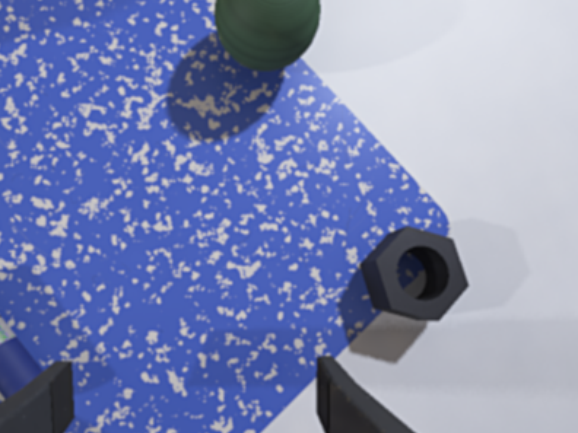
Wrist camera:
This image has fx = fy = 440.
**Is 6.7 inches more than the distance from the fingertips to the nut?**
Yes.

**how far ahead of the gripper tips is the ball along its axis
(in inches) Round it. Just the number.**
1

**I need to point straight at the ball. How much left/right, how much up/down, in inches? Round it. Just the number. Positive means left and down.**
(-1, -5)

